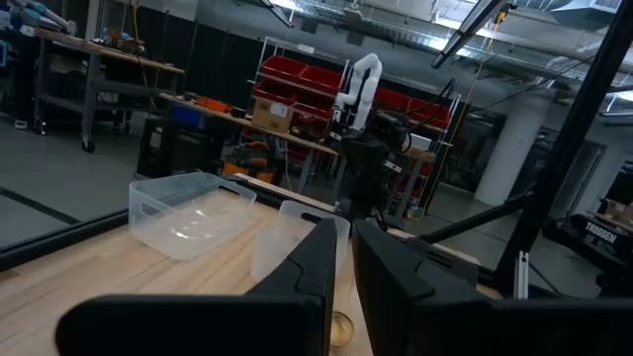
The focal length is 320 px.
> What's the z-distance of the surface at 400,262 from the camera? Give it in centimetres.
7.3 centimetres
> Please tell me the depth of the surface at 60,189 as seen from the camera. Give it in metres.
2.400 metres
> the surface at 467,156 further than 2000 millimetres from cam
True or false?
True
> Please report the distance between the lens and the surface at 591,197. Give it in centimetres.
460.8 centimetres
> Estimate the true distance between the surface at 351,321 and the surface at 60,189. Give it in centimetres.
281.1 centimetres
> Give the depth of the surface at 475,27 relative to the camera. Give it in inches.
131.8 inches
